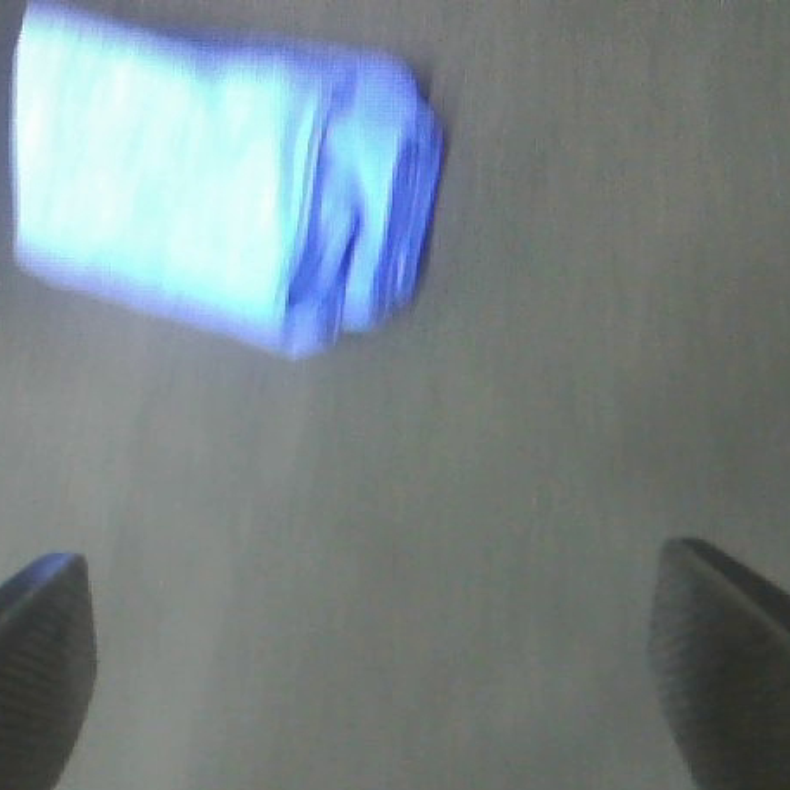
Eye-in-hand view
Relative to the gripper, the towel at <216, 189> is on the left.
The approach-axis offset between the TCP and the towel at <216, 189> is 9.8 in.
